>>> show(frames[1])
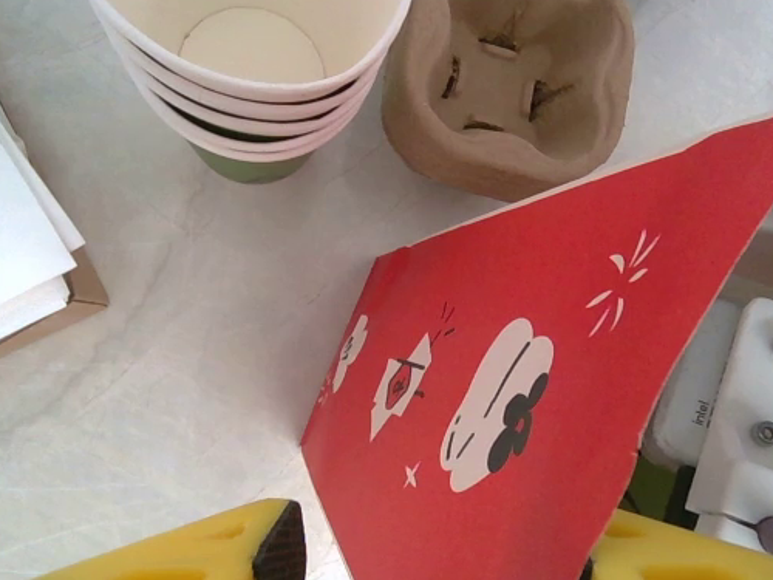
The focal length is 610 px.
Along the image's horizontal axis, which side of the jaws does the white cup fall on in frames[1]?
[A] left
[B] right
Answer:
[A] left
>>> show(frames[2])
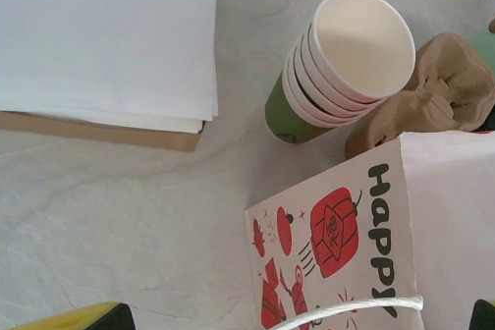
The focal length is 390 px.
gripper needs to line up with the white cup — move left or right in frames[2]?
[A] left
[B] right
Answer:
[B] right
